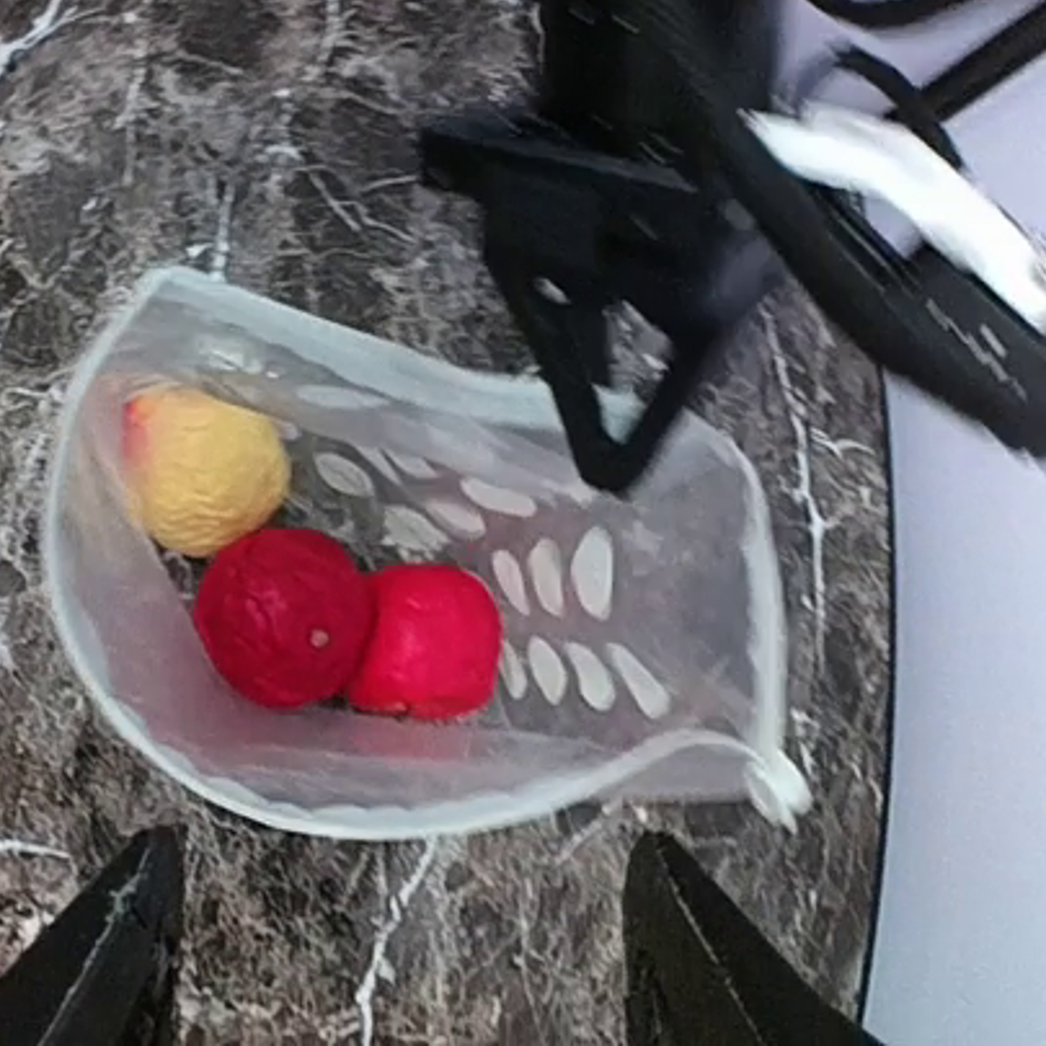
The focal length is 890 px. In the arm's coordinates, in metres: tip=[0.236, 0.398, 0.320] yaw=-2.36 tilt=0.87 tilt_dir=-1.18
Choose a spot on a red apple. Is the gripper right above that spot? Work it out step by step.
Red apple: at (435, 644)
Spot straight below the gripper: (123, 759)
Offset right in the image: about 0.107 m
Offset up in the image: about 0.050 m
Image right, in the arm's axes = (cos(yaw), sin(yaw)) = (cos(-2.36), sin(-2.36)) = (-0.710, -0.704)
Image up, in the arm's axes = (-sin(yaw), cos(yaw)) = (0.704, -0.710)
Move = offset right * image right + offset up * image up = 0.107 * (-0.710, -0.704) + 0.050 * (0.704, -0.710) = (-0.041, -0.111) m
Target = tip + move = (0.236, 0.398) + (-0.041, -0.111) = (0.195, 0.287) m
Length of the move = sqrt((-0.041)^2 + (-0.111)^2) = 0.118 m
Lined up (within 0.02 m)? 0.118 >= 0.02, so no
